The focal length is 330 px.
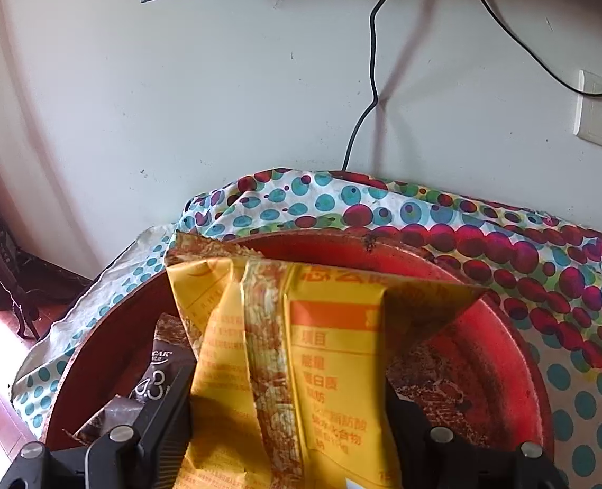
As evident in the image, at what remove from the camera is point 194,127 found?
515mm

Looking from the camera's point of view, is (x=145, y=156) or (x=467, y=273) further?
(x=145, y=156)

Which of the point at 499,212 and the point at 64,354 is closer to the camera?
the point at 499,212

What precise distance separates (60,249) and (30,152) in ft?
1.74

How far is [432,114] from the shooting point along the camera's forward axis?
0.36 metres

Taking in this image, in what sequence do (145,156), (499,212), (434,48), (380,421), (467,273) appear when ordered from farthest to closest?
(145,156) > (499,212) > (434,48) > (467,273) > (380,421)

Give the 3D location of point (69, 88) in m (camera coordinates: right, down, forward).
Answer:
(-0.533, -0.395, 0.562)

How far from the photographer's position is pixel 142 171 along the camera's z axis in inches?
24.89

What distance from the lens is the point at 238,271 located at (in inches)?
3.29

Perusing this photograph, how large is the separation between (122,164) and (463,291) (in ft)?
2.45

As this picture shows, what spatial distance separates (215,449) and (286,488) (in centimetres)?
2.6

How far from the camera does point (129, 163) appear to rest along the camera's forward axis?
2.081ft

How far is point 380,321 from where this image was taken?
0.07 m

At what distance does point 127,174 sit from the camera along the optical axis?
0.66 m

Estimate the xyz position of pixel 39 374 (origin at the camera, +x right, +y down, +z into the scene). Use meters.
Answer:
(-0.434, 0.202, 0.379)

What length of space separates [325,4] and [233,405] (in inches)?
16.64

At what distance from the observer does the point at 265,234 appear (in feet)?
0.96

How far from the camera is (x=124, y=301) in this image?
24.1 centimetres

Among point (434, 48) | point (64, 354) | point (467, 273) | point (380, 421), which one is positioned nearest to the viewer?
point (380, 421)

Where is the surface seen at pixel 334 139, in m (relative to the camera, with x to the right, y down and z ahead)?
(0.047, -0.146, 0.436)

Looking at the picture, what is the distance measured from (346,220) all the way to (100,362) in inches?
11.40

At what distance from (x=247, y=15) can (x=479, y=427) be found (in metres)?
0.51

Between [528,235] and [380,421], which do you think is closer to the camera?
[380,421]
